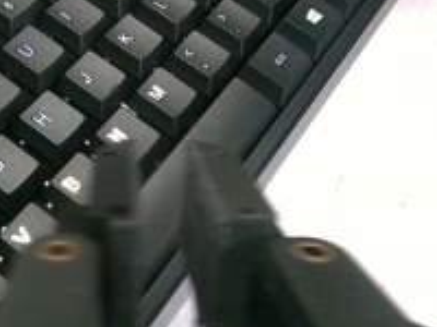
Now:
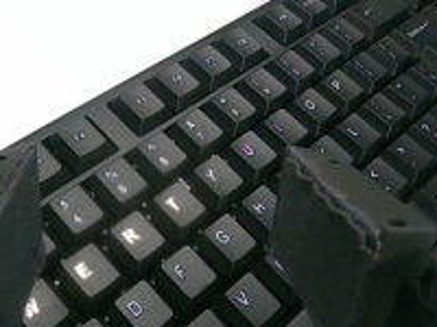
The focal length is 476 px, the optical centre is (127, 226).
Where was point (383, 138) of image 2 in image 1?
[201, 8]
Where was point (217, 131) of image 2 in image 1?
out of view
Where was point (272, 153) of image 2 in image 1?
[58, 49]
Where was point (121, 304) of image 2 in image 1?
out of view
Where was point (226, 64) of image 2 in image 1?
out of view
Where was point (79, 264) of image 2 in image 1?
out of view
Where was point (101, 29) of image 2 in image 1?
out of view
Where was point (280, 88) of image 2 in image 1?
out of view
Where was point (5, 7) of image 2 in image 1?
out of view
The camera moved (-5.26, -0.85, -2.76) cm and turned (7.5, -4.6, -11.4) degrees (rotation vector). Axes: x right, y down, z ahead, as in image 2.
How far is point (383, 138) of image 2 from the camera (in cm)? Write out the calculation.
Match in image 1: (201, 8)
Lens distortion: small
With the camera's turn undone = (201, 8) rotated by (-7.5, 4.6, 11.4) degrees = (271, 98)
Disparity in x = 271 − 383 = -112 px
Pixels from centre = 271 − 127 = 144 px
Depth = (focal length × move right − pixels from centre × move ahead) / disparity = (476 × (-5.26) − 144 × (-2.76)) / (-112) = (-2503.76 − (-397.44)) / (-112) = -2106.32 / (-112) = 18.8 cm
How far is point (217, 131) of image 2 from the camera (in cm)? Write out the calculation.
Match in image 1: out of view, so can't triangulate
Depth ≈ 17.3 cm
